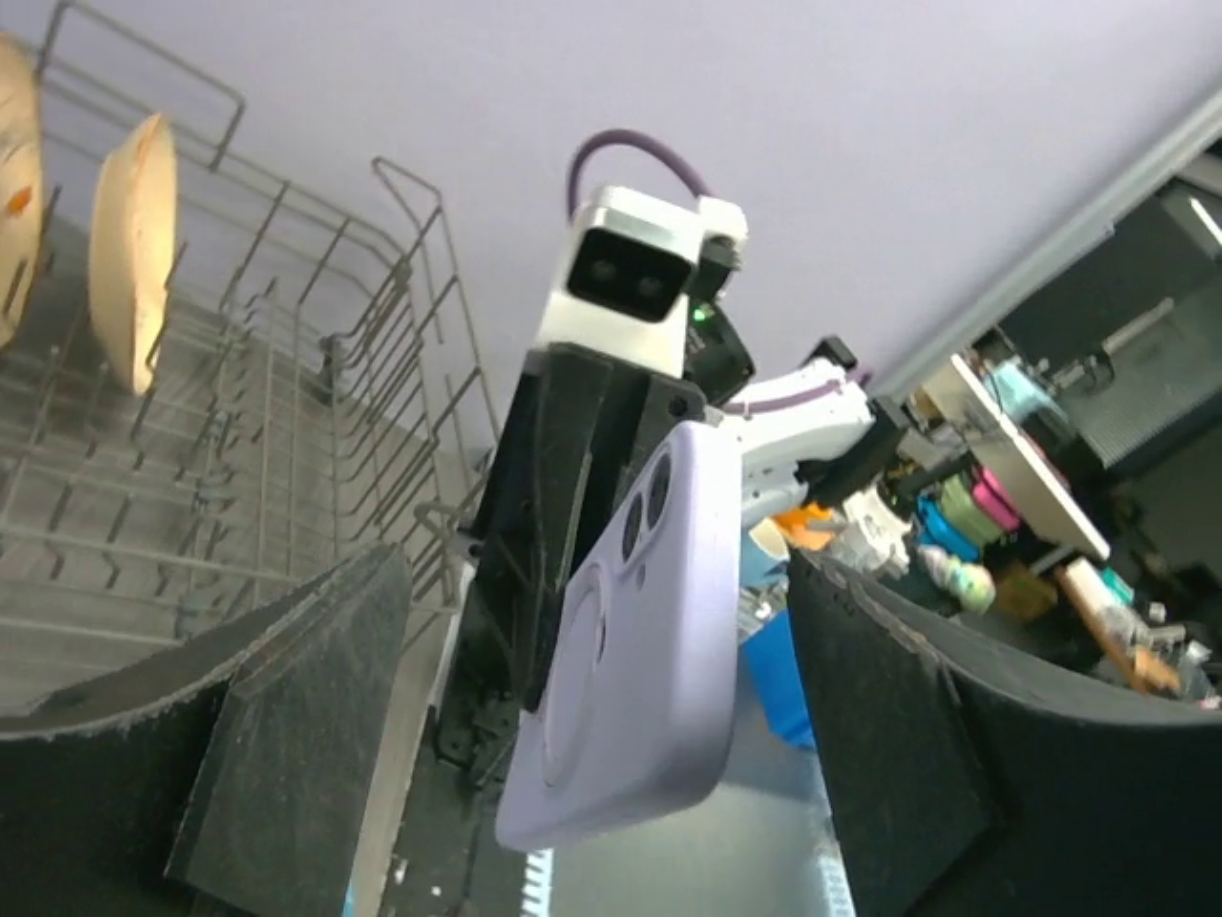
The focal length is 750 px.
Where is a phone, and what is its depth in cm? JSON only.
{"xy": [625, 744], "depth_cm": 13.6}
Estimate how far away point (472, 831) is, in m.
0.548
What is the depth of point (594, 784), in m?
0.147
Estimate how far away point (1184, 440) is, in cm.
392.1
